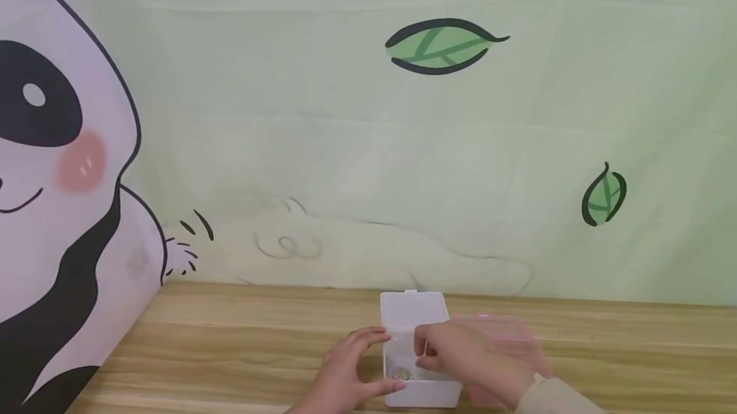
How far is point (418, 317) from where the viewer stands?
22.77 inches

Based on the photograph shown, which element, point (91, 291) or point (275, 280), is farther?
point (275, 280)

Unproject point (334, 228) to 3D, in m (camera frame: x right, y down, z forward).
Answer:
(-0.055, 0.038, 0.629)

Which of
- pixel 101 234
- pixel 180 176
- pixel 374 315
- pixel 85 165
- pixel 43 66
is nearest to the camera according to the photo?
pixel 43 66

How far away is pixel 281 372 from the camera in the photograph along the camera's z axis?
21.56 inches

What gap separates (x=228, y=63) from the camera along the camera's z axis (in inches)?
18.48

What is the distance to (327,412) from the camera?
42.5 cm

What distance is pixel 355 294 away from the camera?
697mm

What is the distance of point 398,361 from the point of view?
55.5cm

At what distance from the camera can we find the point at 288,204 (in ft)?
1.982

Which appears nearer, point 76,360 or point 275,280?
point 76,360

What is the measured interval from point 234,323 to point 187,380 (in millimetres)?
113

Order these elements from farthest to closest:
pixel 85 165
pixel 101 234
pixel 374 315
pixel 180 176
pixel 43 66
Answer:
1. pixel 374 315
2. pixel 180 176
3. pixel 101 234
4. pixel 85 165
5. pixel 43 66

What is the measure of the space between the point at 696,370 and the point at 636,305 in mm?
136

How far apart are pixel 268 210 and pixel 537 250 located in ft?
1.428

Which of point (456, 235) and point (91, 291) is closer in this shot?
point (91, 291)

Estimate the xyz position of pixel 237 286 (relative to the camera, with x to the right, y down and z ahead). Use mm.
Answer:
(-236, 160, 704)

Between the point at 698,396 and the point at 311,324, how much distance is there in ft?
1.747

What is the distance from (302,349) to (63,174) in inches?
15.80

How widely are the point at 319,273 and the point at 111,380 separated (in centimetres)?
34.2

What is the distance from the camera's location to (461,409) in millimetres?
503

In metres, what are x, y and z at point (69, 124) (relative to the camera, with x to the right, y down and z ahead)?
(-0.342, -0.105, 0.440)

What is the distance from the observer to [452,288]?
2.296ft
